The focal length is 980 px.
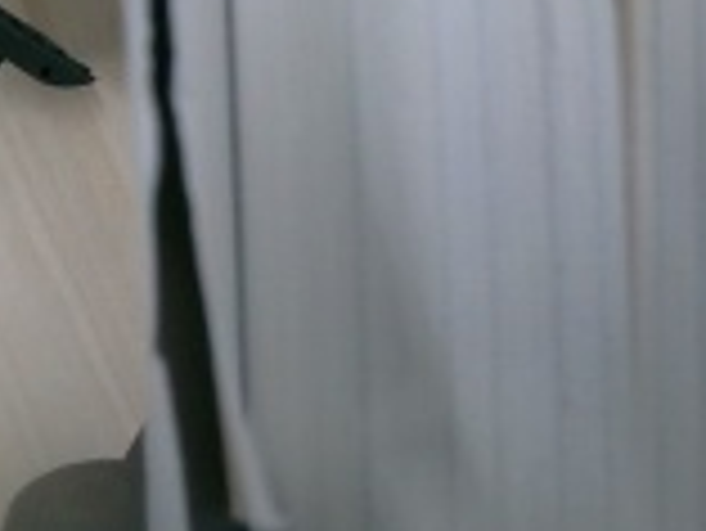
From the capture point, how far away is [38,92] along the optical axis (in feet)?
0.852

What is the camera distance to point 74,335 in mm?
257

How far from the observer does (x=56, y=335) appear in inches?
10.15

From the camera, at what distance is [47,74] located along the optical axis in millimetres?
236

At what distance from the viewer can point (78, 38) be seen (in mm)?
260
